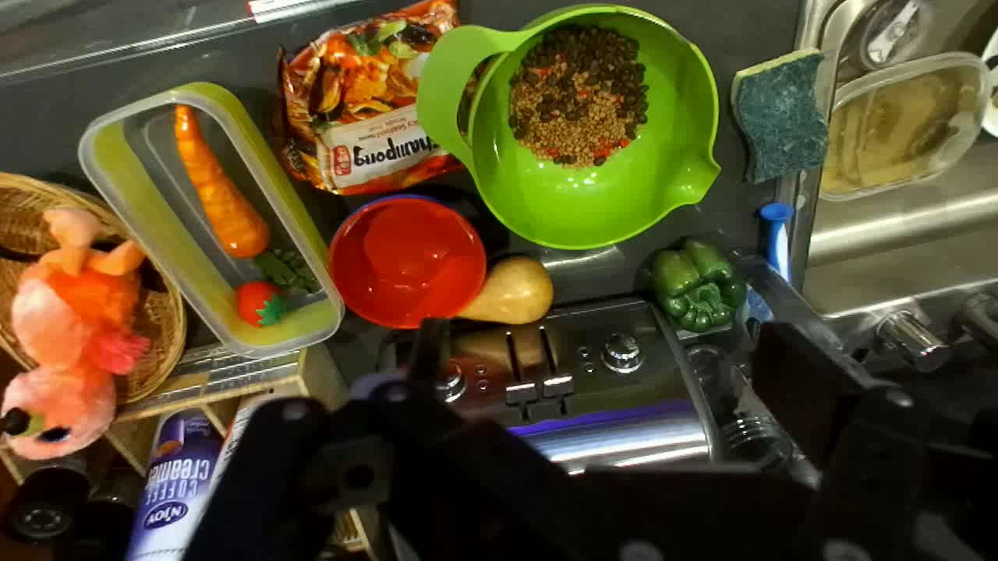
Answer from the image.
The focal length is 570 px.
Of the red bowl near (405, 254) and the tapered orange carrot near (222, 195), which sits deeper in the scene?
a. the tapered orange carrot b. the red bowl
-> b. the red bowl
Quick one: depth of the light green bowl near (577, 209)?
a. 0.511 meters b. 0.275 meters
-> a. 0.511 meters
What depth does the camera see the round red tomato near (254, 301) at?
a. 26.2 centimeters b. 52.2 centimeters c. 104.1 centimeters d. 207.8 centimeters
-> b. 52.2 centimeters
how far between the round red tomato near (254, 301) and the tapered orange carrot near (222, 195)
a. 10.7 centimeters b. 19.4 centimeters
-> a. 10.7 centimeters
